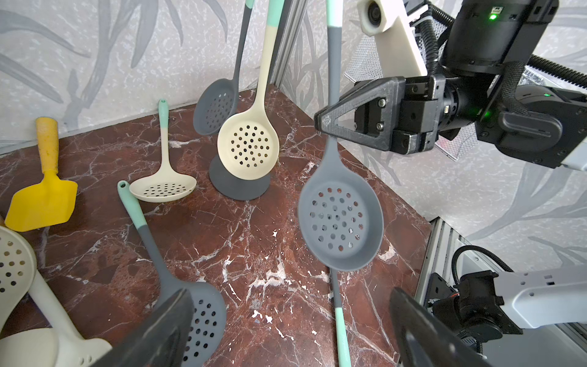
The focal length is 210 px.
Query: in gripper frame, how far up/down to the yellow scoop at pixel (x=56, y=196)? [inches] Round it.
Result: Down: 3 inches
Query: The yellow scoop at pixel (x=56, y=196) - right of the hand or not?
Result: No
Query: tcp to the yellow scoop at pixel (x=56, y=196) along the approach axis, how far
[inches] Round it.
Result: 8 inches
